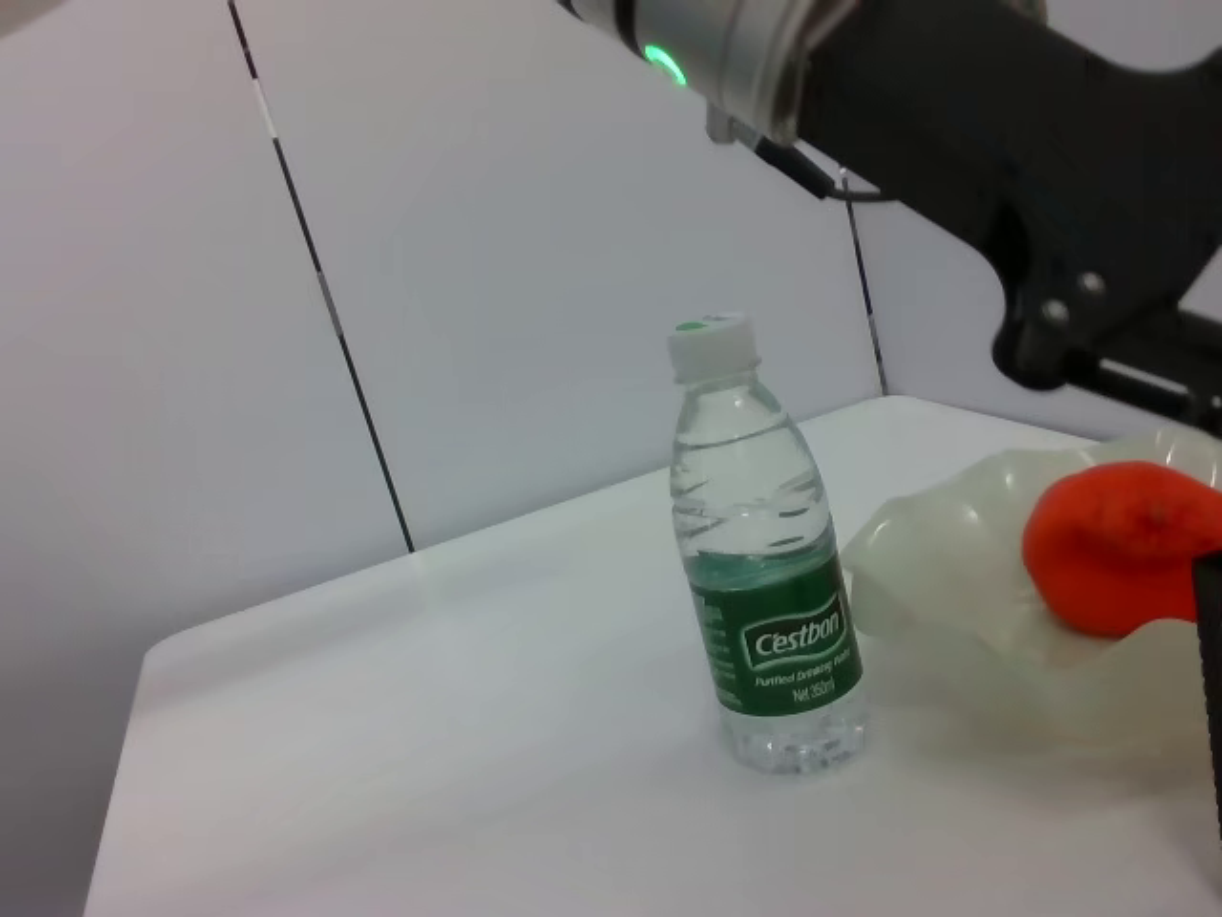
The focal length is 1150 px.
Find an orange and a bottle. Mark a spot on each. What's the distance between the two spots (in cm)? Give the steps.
Orange: at (1127, 549), depth ≈ 46.5 cm
Bottle: at (764, 553), depth ≈ 42.7 cm
Offset in the image plane ≈ 14.9 cm
Depth offset = 46.5 - 42.7 = 3.8 cm
Straight-line distance = √(offset in the image plane² + depth offset²) = √(14.9² + 3.8²) = 15.4 cm
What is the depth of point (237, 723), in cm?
64.2
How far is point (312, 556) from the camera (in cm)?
86.1
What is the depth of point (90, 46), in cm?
74.9
